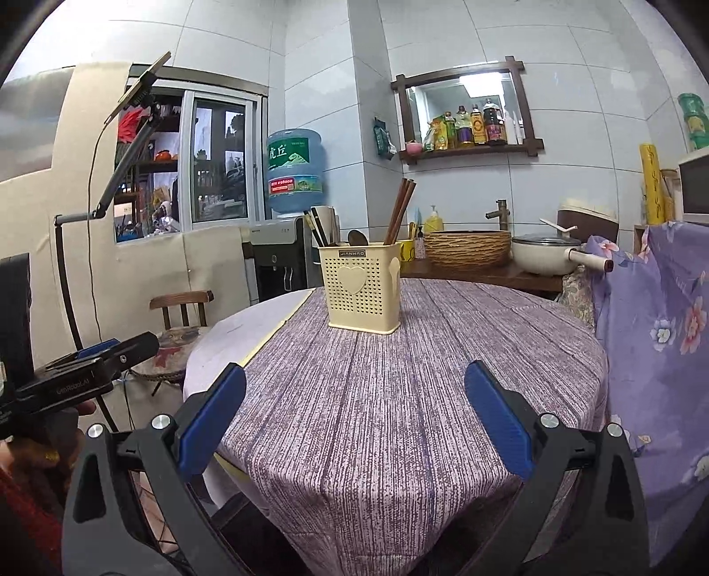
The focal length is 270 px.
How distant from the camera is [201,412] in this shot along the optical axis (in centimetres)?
7.3

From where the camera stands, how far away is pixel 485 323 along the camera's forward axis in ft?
1.529

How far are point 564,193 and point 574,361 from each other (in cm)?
110.4

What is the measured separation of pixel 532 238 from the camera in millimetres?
810

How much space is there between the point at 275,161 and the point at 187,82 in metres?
0.633

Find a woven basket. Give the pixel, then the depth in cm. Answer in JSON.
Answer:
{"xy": [467, 247], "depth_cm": 91.8}

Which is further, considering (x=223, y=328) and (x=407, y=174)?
(x=407, y=174)

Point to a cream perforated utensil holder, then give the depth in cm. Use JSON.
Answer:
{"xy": [361, 290], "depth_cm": 47.1}

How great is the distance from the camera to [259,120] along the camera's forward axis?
118.6cm

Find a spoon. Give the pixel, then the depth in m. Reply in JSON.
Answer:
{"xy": [356, 237], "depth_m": 0.504}

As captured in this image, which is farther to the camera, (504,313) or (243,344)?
(504,313)

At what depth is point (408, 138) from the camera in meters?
1.323

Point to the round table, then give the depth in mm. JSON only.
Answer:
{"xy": [421, 377], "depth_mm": 322}

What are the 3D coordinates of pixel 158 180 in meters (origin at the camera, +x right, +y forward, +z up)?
(-0.924, 0.968, 0.496)

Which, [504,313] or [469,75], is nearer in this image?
[504,313]

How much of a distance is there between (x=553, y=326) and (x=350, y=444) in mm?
421

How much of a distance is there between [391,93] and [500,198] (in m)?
0.858

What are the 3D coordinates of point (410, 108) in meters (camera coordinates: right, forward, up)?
(0.314, 1.279, 0.999)

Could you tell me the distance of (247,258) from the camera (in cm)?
122.0

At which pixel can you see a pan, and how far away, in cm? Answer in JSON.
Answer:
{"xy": [547, 257], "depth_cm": 72.0}

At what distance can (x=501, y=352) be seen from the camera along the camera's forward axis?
13.83 inches

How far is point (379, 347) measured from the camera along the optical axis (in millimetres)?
417
